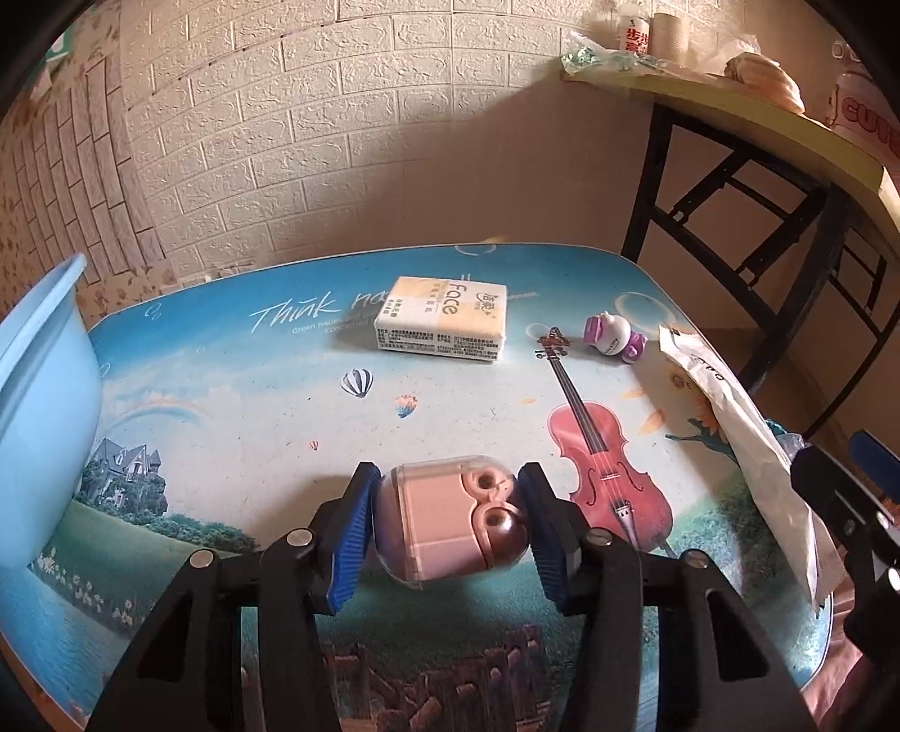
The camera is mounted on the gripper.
The estimated width of the small box at (457, 318) is 6.1 cm.
The depth of the small box at (457, 318) is 16.5 cm.
